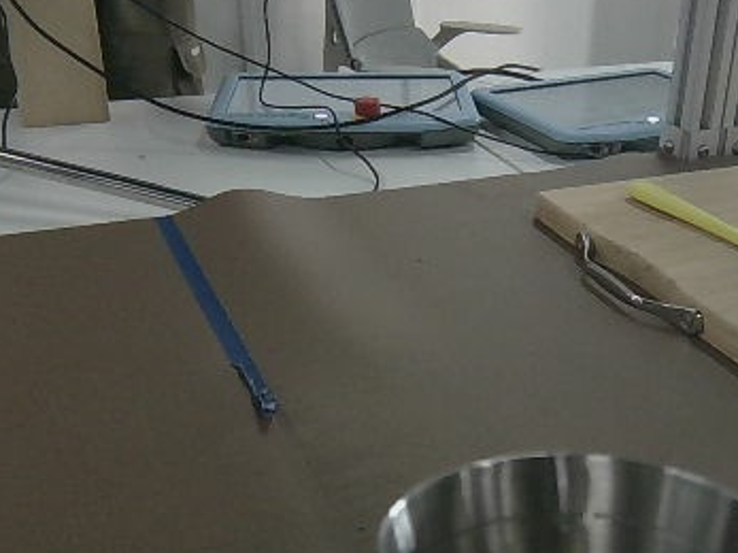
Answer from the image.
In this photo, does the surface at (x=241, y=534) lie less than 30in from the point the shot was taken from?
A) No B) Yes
B
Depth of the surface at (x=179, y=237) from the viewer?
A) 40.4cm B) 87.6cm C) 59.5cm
C
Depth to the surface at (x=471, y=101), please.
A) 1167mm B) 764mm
A
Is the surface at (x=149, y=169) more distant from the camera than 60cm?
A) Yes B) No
A
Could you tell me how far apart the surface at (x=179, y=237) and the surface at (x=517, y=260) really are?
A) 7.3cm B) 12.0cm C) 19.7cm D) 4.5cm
C
